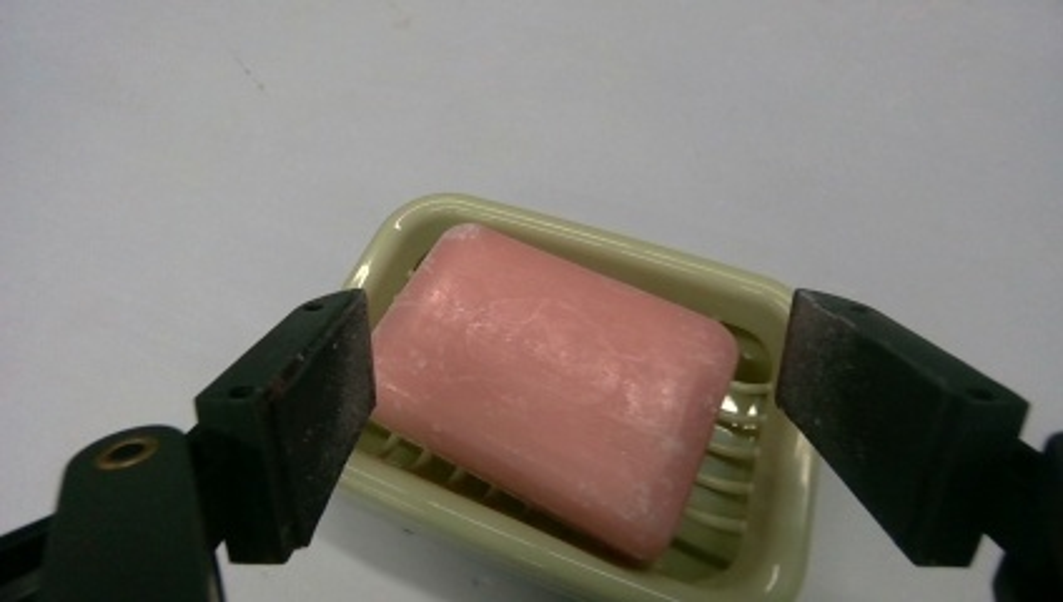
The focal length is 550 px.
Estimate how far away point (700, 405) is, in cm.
11.3
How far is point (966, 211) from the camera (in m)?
0.184
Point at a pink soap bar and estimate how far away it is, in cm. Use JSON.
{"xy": [555, 374], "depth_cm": 11.6}
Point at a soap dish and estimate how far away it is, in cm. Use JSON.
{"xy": [735, 555], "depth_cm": 11.4}
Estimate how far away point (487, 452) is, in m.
0.111
